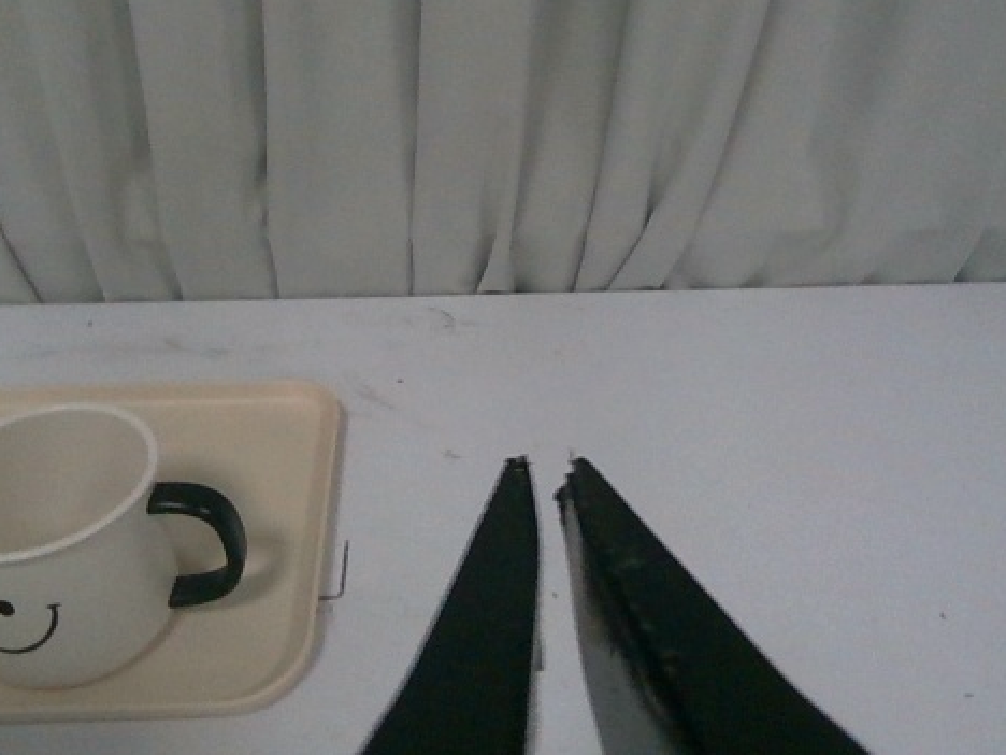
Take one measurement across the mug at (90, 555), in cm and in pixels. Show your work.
Real span ≈ 11.7 cm
Edge pixels: (20, 414), (139, 653)
Span in pixels = √((139 − 20)² + (653 − 414)²) = 267 px
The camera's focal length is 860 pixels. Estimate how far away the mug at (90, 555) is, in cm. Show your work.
Depth = focal length × real span / span in pixels = 860 × 11.7 / 267 = 37.7 cm
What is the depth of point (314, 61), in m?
0.523
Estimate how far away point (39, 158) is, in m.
0.565
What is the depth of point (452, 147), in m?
0.560
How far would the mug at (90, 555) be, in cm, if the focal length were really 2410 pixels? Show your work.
Depth = focal length × real span / span in pixels = 2410 × 11.7 / 267 = 105.6 cm
